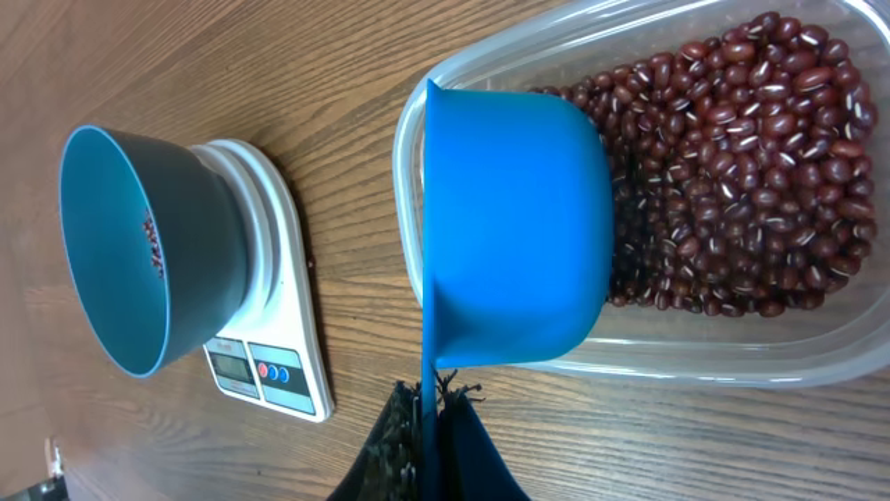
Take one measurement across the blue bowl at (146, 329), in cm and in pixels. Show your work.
True span ≈ 13.9 cm
Edges: (128, 134), (183, 356)
Span in pixels = √((183 − 128)² + (356 − 134)²) = 229 px
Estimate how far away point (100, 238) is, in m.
0.355
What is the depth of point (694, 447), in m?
0.203
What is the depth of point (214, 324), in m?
0.299
